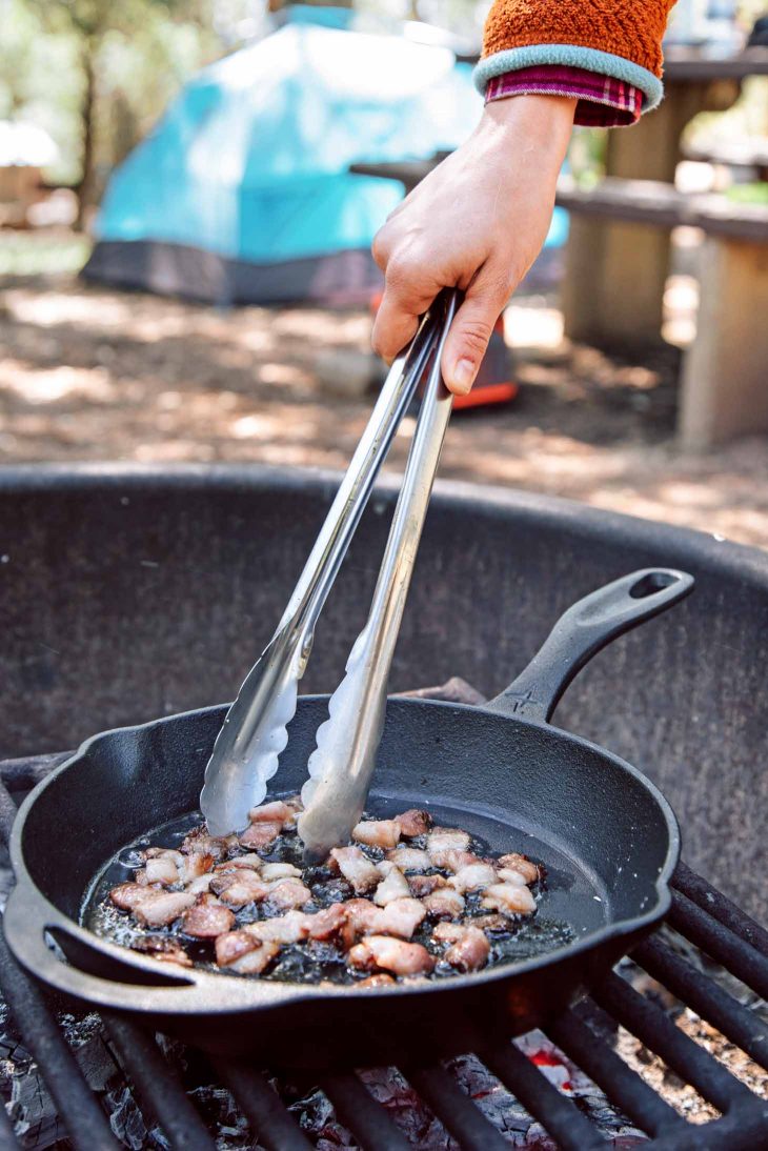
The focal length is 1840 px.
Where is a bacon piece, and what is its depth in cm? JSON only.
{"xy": [391, 955], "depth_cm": 78.5}
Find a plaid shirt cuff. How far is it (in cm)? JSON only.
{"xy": [577, 86], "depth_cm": 89.6}
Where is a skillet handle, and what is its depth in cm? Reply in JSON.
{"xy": [588, 637], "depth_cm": 94.1}
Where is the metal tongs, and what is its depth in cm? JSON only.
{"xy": [302, 613], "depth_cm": 85.4}
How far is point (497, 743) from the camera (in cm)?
94.5
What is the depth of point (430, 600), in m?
1.19
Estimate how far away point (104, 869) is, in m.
0.88
